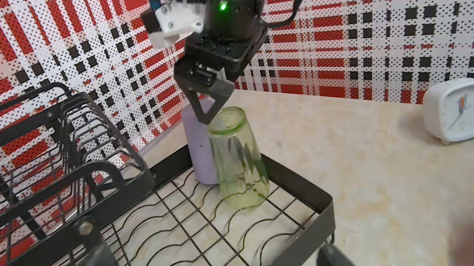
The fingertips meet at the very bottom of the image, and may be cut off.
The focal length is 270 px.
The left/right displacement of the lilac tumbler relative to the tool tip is 0.9 inches to the left.
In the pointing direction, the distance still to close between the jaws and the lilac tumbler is 13.2 inches.
